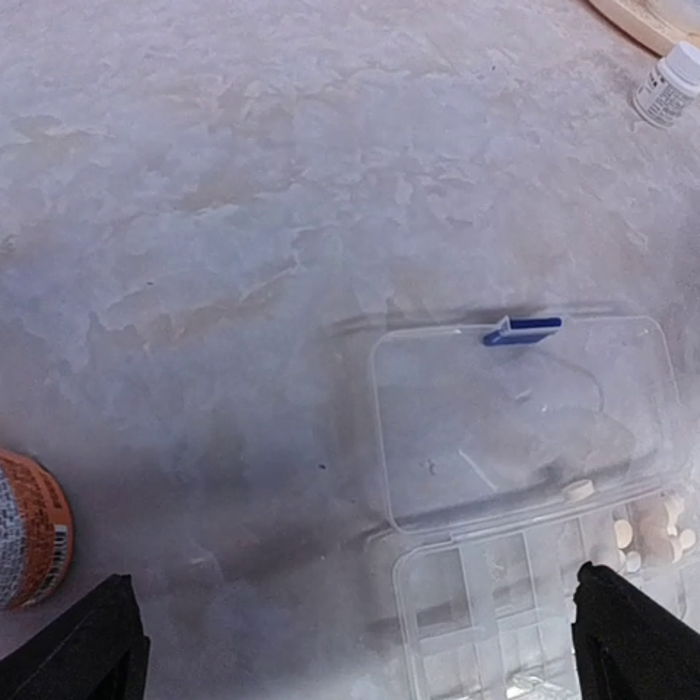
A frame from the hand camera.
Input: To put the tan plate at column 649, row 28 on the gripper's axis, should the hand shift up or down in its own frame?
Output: up
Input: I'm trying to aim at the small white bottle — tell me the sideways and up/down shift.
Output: right: 20.3 centimetres; up: 12.6 centimetres
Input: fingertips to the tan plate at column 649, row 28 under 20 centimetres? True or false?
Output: false
